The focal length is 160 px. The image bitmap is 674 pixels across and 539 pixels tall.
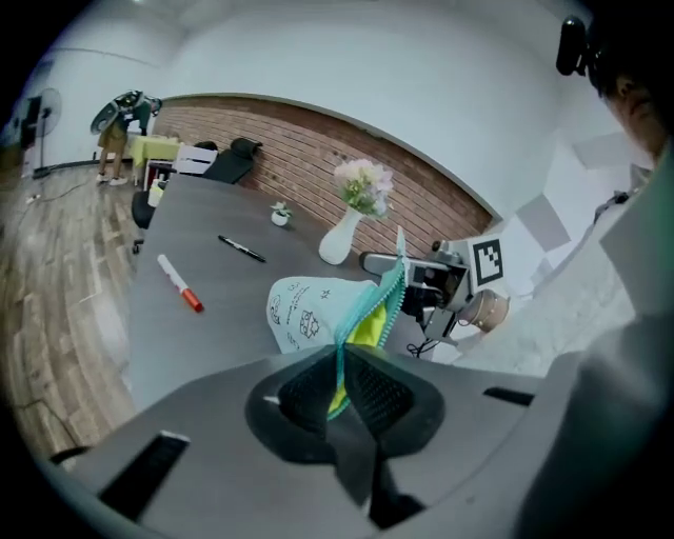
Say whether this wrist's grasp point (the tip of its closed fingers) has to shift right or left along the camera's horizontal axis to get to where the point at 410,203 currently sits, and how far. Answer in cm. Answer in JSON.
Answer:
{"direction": "right", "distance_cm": 46.6}

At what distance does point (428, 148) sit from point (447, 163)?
0.449ft

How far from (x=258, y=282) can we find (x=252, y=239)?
18.4cm

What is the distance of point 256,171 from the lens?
115.2 cm

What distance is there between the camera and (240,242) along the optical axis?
1.293 ft

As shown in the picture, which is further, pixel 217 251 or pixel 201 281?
pixel 217 251

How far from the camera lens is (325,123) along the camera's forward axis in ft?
2.98

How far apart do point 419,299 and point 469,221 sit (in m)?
1.06

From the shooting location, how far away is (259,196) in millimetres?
812

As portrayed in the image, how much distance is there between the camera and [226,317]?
8.64 inches

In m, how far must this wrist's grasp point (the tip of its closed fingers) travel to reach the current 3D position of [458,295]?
0.15

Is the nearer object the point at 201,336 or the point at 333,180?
the point at 201,336

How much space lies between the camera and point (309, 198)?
3.660 ft

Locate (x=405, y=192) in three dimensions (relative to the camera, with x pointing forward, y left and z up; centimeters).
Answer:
(93.2, -44.4, 49.1)

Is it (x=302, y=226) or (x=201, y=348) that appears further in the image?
(x=302, y=226)

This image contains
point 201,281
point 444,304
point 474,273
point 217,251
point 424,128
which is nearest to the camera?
point 474,273

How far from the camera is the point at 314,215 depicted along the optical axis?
1.14 meters

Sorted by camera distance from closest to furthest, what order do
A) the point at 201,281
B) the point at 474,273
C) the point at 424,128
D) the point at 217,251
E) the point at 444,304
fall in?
the point at 474,273 < the point at 444,304 < the point at 201,281 < the point at 217,251 < the point at 424,128

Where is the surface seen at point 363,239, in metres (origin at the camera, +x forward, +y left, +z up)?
(1.103, -0.185, 0.198)

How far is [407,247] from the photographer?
1.04 m

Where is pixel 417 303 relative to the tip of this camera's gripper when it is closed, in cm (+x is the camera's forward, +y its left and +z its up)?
(9.8, -10.5, 0.2)

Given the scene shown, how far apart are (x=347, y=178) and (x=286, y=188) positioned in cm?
93.6

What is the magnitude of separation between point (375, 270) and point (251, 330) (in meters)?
0.21

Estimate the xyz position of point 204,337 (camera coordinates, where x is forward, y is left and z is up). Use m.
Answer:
(0.175, 0.187, -0.099)

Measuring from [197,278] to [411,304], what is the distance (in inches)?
14.44

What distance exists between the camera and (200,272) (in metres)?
0.25

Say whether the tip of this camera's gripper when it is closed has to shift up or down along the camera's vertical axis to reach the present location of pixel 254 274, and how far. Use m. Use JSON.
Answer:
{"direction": "up", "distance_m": 0.038}
